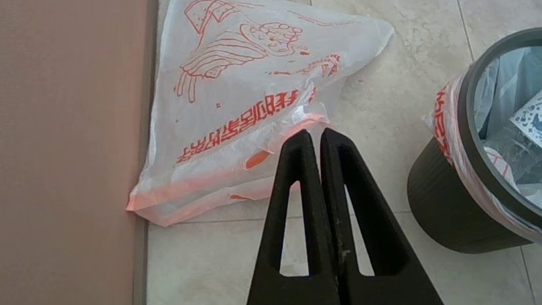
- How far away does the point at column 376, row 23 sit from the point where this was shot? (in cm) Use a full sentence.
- The range from the camera to the point at column 376, row 23 is 82.9 cm.
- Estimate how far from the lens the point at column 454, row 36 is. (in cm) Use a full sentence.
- The distance from the camera to the point at column 454, row 36 is 88.3 cm.
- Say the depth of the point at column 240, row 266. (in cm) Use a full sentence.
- The estimated depth of the point at column 240, row 266 from the camera is 66.2 cm.
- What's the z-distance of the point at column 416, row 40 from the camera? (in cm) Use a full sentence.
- The depth of the point at column 416, row 40 is 87.2 cm.
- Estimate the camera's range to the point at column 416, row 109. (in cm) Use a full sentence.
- The distance between the camera and the point at column 416, row 109 comes out to 80.9 cm.
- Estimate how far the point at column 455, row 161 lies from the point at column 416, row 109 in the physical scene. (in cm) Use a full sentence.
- The point at column 416, row 109 and the point at column 455, row 161 are 35.4 cm apart.
